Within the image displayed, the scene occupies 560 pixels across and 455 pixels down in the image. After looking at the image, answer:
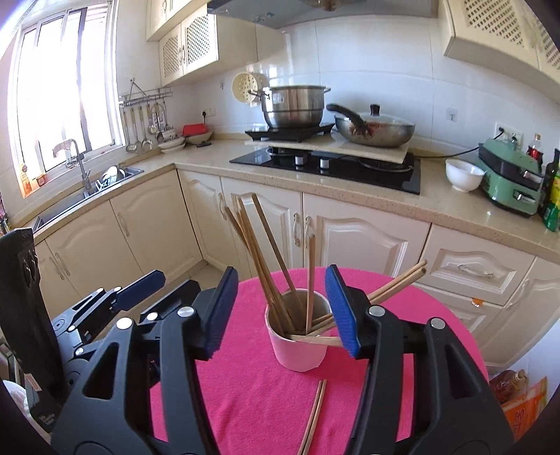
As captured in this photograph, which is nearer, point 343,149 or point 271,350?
point 271,350

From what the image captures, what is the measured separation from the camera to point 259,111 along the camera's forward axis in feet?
4.29

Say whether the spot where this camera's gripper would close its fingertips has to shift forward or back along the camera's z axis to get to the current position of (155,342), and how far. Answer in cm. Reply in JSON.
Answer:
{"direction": "back", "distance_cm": 6.3}

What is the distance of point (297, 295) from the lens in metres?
0.26

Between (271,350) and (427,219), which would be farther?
(427,219)

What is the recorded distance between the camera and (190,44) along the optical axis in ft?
3.11

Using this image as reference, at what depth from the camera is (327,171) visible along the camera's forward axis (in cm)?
70.2

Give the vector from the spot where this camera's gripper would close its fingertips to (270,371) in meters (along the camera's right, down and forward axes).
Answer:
(-0.017, 0.191, 0.125)

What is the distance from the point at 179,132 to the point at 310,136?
1.20 m

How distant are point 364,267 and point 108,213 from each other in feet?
3.77

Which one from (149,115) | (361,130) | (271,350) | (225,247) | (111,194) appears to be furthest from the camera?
(149,115)

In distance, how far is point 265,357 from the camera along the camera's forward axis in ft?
0.91

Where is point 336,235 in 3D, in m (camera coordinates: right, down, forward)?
(0.175, 0.064, 0.675)

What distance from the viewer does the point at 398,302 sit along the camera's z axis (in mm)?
336

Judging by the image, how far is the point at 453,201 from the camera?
1.567 feet

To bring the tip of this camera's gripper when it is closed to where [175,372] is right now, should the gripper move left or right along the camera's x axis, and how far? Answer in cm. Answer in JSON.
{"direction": "left", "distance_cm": 3.5}

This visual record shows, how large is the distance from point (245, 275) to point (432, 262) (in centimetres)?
95.3

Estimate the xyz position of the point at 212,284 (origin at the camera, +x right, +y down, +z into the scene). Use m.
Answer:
(-0.455, 0.454, 1.315)

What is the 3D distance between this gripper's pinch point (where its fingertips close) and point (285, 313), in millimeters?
142

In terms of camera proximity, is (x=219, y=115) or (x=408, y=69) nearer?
(x=408, y=69)

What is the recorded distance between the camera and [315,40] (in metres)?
0.86

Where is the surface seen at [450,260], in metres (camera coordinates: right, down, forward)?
(0.480, 0.128, 0.464)

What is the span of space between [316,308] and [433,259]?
0.46 m

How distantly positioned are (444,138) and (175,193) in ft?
4.73

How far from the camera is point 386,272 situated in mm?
617

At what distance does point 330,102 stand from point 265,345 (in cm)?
111.7

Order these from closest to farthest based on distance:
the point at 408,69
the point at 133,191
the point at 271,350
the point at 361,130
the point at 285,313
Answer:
the point at 285,313, the point at 271,350, the point at 361,130, the point at 408,69, the point at 133,191
